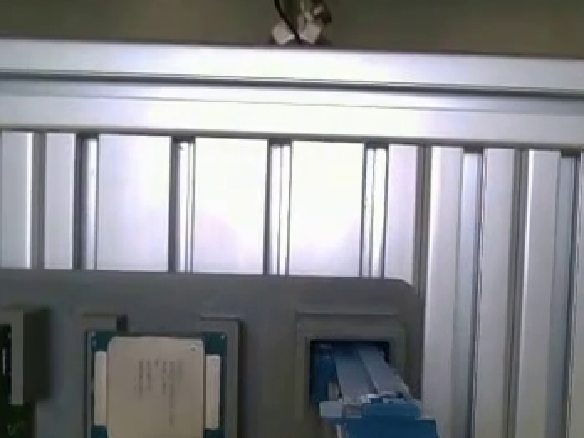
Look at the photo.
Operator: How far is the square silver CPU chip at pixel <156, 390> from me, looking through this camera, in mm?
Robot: 252 mm
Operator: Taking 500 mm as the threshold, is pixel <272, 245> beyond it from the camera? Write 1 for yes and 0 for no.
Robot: 0
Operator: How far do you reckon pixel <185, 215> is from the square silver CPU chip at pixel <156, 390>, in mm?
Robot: 72 mm
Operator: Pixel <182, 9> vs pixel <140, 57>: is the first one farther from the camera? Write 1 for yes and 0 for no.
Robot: 1
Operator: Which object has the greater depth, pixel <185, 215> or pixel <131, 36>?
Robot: pixel <131, 36>
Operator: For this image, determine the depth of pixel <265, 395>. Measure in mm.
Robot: 262 mm
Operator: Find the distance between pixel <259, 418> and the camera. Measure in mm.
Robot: 262 mm
